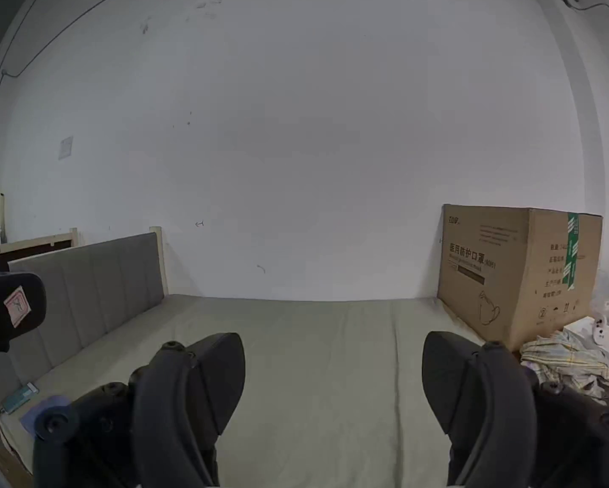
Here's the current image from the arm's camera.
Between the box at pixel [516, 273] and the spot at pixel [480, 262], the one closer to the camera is the box at pixel [516, 273].
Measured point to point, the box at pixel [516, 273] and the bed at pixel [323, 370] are sixty-seven centimetres apart.
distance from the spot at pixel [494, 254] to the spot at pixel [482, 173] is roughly fifty-nine centimetres
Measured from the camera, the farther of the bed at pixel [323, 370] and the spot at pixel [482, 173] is the spot at pixel [482, 173].
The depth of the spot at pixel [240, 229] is one hundred seventeen centimetres.
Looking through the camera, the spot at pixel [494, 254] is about sixty-seven centimetres away.
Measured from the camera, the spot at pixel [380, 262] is one hundred fourteen centimetres away.
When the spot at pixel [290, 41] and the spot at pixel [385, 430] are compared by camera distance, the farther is the spot at pixel [290, 41].
